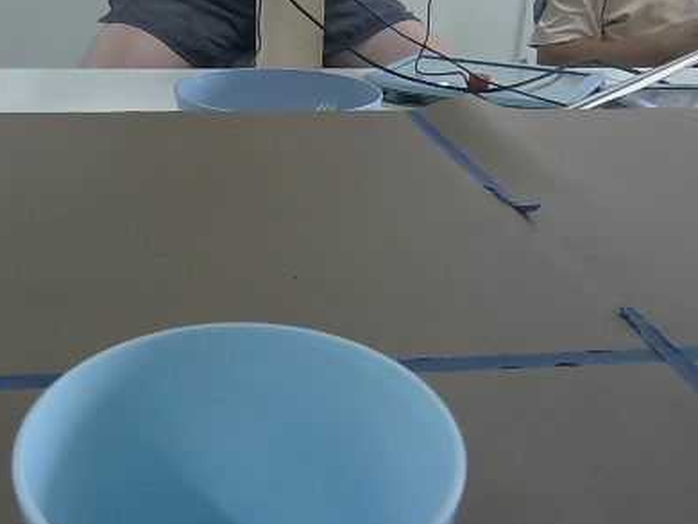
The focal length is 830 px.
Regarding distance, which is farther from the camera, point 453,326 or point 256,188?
point 256,188

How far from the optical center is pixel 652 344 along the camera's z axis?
1.198 feet

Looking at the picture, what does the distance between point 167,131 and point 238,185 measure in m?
0.135

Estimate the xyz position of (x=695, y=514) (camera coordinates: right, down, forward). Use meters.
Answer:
(0.106, 0.077, 0.267)

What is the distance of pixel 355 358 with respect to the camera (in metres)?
0.162

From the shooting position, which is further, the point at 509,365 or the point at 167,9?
the point at 167,9

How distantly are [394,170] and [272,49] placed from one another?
2.434 feet

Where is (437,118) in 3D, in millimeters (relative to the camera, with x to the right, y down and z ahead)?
(72, -118, 694)

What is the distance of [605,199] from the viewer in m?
0.533

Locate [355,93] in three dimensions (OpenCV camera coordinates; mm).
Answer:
(6, -167, 827)

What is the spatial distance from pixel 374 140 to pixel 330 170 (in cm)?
8.6

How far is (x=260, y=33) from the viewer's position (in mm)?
1241

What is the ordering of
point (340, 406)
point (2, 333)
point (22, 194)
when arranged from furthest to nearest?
point (22, 194) > point (2, 333) > point (340, 406)

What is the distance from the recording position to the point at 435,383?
32.5 cm

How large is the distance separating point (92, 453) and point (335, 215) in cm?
33.5

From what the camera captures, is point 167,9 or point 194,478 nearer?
point 194,478

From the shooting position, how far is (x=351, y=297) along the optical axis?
38.8 centimetres

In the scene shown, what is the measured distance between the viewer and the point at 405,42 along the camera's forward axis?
4.857ft

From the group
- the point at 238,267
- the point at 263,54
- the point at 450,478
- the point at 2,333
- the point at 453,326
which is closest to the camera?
the point at 450,478

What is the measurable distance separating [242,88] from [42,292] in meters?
0.507

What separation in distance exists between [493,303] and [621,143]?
1.035 ft

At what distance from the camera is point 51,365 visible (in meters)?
0.318

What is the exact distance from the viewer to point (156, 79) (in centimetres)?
123.5
